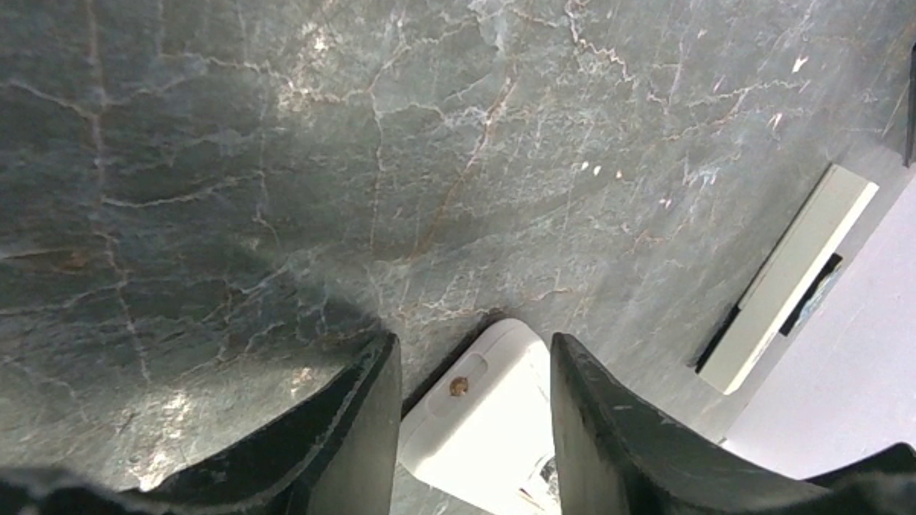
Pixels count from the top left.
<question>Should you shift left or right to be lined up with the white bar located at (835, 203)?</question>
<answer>Right, that's it.</answer>
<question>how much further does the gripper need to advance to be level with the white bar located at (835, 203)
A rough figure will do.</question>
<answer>0.18 m.</answer>
